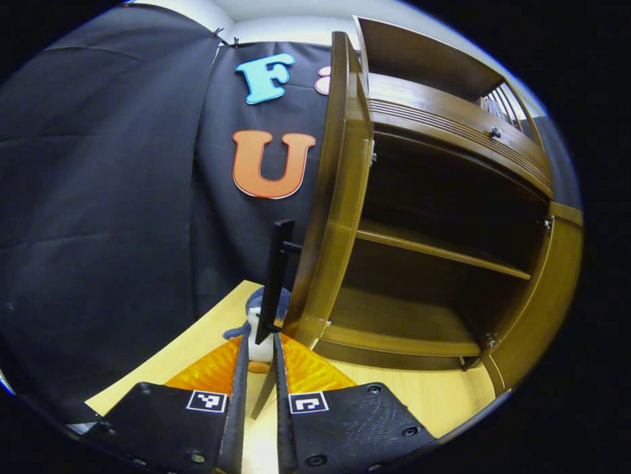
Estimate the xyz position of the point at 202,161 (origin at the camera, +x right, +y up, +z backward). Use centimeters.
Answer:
(-41.4, 33.2, -69.5)

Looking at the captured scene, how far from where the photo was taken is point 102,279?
0.411 m

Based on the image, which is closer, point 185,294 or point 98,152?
point 98,152

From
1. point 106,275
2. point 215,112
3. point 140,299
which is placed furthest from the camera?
point 215,112

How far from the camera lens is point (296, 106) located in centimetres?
72.2

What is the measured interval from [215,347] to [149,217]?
0.500m

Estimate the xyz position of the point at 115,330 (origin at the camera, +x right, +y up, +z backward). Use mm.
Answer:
(-677, -383, -447)

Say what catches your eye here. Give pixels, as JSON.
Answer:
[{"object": "light wooden table", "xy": [434, 396]}, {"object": "brown wooden shoe cabinet", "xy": [447, 124]}, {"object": "plush penguin", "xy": [256, 317]}]

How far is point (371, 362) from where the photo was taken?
0.480 metres

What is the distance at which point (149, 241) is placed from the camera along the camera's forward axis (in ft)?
1.827

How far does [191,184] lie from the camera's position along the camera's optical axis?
71.1 centimetres

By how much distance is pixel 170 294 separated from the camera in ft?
2.206

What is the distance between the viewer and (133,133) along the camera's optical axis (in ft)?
1.331

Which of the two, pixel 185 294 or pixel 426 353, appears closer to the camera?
pixel 426 353

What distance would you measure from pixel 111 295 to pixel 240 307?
17.62 inches

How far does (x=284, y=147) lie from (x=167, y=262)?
656mm

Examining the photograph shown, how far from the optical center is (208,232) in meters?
0.809

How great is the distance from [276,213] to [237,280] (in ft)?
1.270
